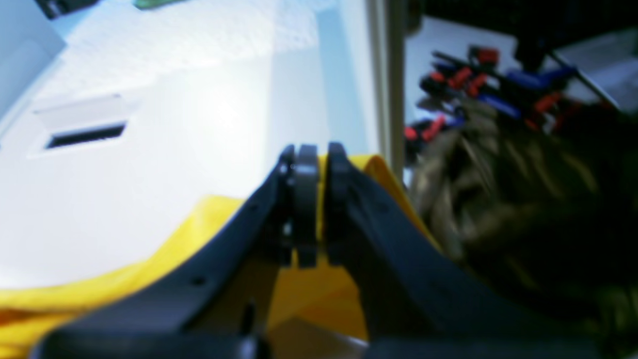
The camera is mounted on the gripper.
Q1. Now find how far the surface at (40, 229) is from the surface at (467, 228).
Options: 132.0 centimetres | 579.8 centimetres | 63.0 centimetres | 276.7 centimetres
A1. 63.0 centimetres

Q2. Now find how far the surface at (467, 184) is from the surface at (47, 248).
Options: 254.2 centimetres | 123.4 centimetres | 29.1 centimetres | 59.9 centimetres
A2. 59.9 centimetres

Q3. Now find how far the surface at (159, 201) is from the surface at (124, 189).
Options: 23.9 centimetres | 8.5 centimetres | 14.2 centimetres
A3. 8.5 centimetres

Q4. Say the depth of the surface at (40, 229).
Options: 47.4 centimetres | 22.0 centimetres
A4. 47.4 centimetres

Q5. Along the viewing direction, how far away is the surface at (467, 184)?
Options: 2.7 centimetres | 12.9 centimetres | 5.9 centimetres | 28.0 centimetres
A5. 28.0 centimetres

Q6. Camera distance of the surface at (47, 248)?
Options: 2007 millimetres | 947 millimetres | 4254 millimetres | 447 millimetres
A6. 447 millimetres

